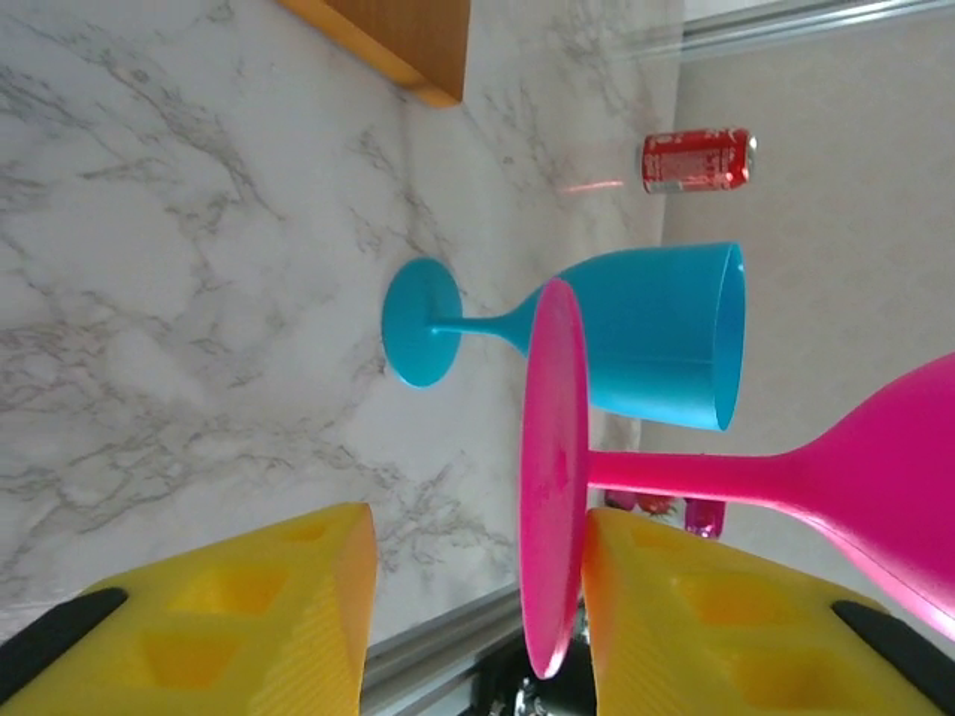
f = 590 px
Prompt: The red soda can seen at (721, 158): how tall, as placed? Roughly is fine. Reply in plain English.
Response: The red soda can seen at (721, 158) rises 113 mm from the work surface.

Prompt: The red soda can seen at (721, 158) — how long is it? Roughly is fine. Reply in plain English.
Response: The real-world length of the red soda can seen at (721, 158) comes to approximately 114 mm.

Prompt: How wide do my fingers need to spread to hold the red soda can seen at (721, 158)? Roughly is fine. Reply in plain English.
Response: The breadth of the red soda can seen at (721, 158) is about 62 mm.

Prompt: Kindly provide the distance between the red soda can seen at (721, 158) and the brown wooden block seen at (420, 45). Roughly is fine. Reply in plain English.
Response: The real-world distance between the red soda can seen at (721, 158) and the brown wooden block seen at (420, 45) is approximately 421 mm.

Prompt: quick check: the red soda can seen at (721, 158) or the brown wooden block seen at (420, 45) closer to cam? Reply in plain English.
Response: Checking the red soda can seen at (721, 158) against the brown wooden block seen at (420, 45), the one with less depth is the brown wooden block.

